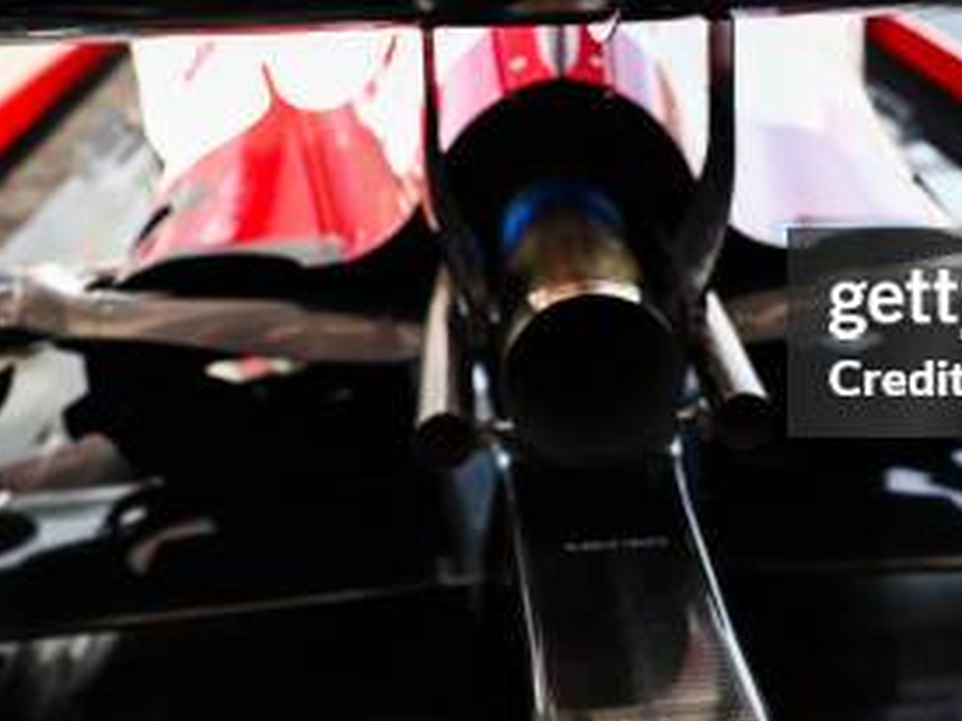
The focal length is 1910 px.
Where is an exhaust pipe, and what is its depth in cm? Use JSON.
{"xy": [582, 334], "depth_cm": 126.7}
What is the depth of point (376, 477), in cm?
169.2
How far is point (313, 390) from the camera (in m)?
1.710
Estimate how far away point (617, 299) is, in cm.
124.5
